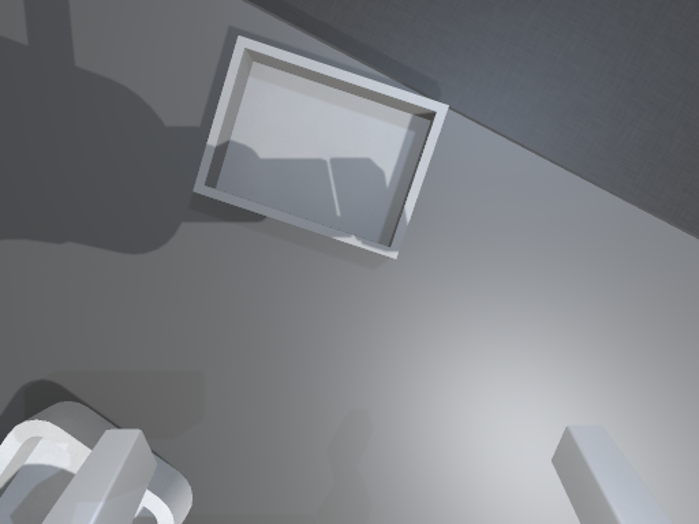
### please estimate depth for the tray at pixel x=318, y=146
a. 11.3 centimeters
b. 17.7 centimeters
b.

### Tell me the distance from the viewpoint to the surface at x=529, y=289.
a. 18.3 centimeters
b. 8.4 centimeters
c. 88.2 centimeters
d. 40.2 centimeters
a.

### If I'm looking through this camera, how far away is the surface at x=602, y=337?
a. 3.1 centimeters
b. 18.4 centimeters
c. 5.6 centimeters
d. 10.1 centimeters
b.

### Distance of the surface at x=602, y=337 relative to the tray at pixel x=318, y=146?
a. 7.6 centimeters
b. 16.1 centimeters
b.

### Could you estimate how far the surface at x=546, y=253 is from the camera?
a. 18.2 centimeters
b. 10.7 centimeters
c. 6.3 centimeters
a.

